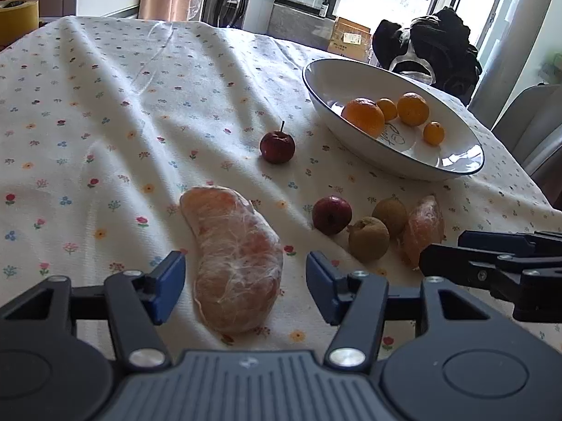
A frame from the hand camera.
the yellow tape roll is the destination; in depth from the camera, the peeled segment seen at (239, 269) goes farther
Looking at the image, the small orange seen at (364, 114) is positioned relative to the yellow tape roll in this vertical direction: down.
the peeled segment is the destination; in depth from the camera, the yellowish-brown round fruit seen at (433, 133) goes closer
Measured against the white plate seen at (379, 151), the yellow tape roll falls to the left in the image.
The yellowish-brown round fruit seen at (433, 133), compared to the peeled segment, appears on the right side in the image.
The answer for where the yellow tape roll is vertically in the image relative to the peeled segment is up.
